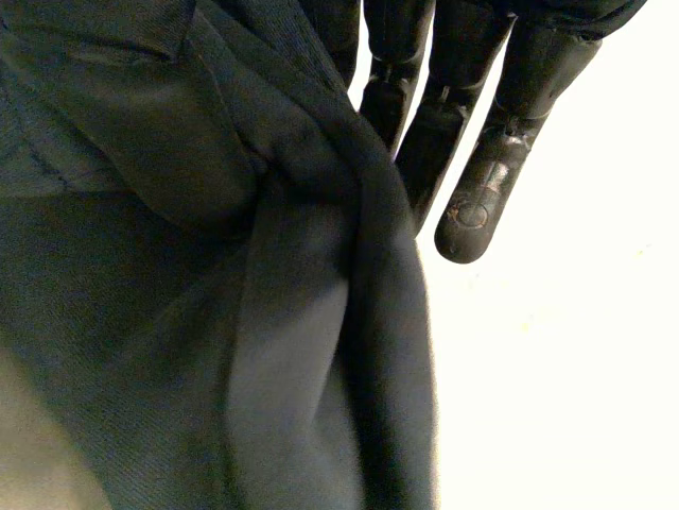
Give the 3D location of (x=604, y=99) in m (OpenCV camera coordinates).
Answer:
(0.285, -0.161, 0.439)

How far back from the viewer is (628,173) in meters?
0.434

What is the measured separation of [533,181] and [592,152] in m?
0.067

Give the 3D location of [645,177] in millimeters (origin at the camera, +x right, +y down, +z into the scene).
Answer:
(322, -76, 429)

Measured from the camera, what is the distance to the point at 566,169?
44.7 centimetres

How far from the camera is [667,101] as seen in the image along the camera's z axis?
1.403 ft

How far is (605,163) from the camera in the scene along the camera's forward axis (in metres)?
0.440

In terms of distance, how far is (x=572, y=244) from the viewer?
446 mm

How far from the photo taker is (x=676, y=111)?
42.6cm

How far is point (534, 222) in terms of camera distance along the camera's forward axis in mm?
454

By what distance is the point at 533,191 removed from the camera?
0.454 metres

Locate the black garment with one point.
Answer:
[212, 318]
